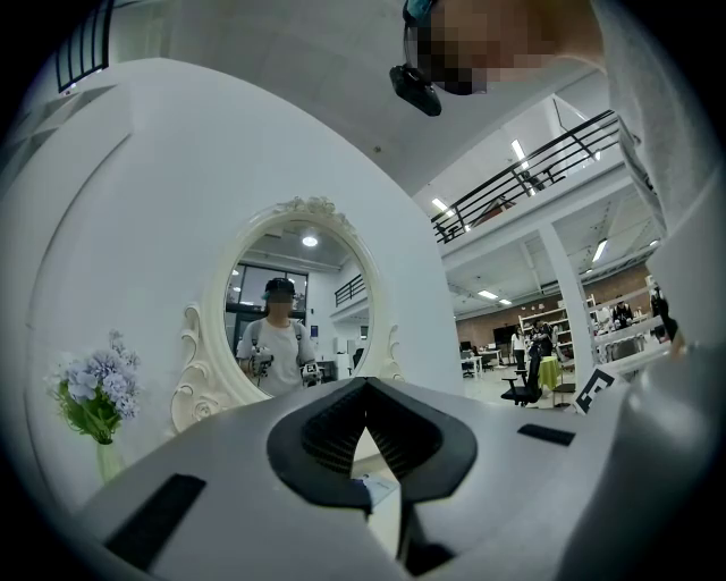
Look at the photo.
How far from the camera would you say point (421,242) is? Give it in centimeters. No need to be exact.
Its depth is about 93 centimeters.

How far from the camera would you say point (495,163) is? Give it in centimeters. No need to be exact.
Its depth is about 193 centimeters.

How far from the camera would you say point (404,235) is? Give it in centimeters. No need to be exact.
Its depth is about 83 centimeters.

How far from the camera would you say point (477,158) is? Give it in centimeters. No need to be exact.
Its depth is about 195 centimeters.

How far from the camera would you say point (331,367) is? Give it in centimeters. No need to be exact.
Its depth is about 46 centimeters.

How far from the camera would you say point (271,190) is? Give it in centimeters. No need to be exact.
Its depth is about 46 centimeters.

